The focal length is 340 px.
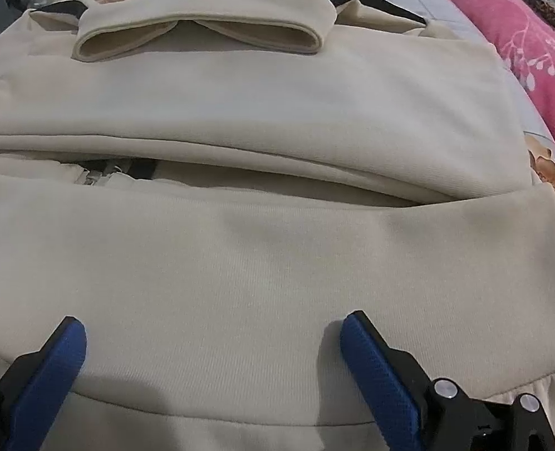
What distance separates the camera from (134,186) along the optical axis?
0.148 metres

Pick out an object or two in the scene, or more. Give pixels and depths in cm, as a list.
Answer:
- cream jacket (215, 250): 13.3 cm

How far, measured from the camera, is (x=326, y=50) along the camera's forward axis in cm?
20.6

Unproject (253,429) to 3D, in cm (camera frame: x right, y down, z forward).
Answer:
(-0.5, 6.8, 10.0)

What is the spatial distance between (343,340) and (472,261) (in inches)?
2.85

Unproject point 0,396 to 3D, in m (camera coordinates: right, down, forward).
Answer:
(-0.065, 0.043, 0.056)

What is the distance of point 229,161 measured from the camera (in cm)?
14.7

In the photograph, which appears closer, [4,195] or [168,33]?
[4,195]

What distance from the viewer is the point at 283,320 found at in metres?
0.123

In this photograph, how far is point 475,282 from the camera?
0.433 ft

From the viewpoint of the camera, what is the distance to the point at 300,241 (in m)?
0.138

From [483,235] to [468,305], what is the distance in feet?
0.108

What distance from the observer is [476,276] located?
0.133 m

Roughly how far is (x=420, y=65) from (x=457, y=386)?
20.9 centimetres

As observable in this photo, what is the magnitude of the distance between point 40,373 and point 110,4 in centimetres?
27.2

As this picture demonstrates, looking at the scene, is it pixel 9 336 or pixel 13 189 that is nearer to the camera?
pixel 9 336

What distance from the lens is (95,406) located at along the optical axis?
0.095 m

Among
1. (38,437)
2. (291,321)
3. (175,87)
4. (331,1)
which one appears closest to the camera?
(38,437)
